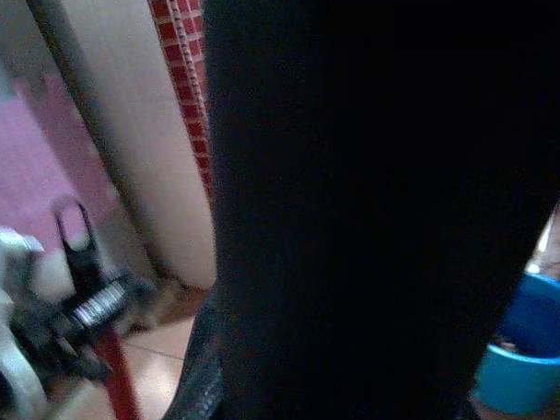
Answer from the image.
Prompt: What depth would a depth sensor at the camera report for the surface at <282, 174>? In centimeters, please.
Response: 5.8

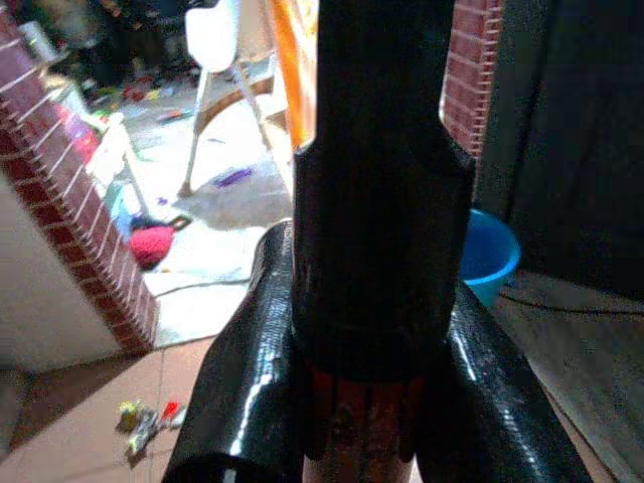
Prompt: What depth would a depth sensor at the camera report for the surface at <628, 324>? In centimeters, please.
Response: 91.3

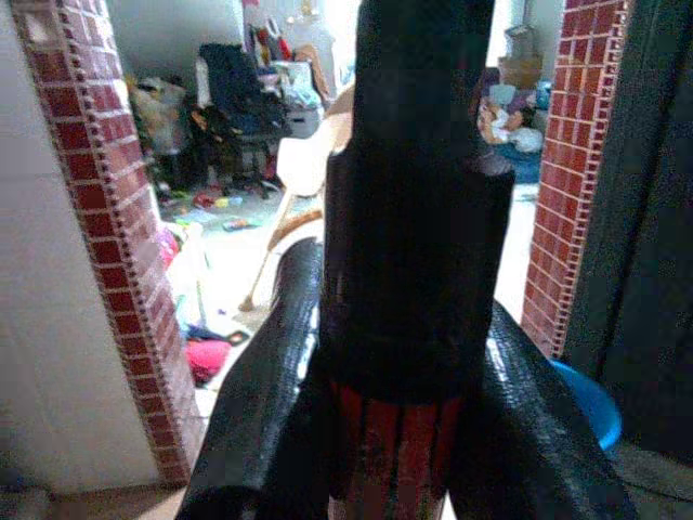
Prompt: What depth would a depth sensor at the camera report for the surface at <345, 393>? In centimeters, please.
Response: 6.1

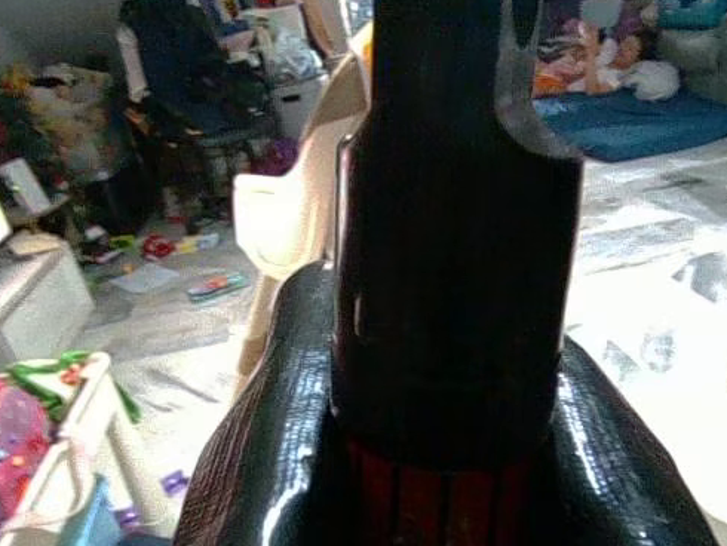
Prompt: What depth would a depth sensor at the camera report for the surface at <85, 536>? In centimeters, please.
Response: 97.2

